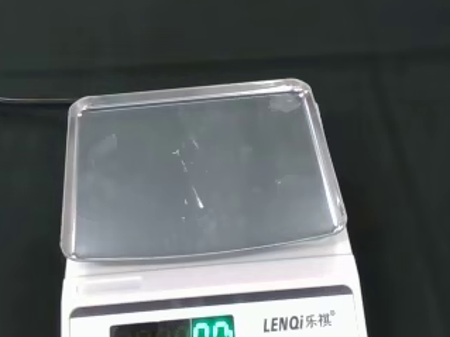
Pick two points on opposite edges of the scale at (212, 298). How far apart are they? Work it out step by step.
Actual size ≈ 18.1 cm
Edge pixels: (67, 267), (349, 242)
Size in pixels = √((349 - 67)² + (267 - 242)²) = 283 px
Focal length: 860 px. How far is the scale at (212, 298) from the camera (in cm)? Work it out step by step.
Depth = focal length · actual size / size in pixels = 860 · 18.1 / 283 = 55.0 cm
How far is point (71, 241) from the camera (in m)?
0.550
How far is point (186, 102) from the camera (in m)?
0.649
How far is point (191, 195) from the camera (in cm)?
58.1
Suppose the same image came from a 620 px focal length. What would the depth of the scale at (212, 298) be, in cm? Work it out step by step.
Depth = focal length · actual size / size in pixels = 620 · 18.1 / 283 = 39.7 cm
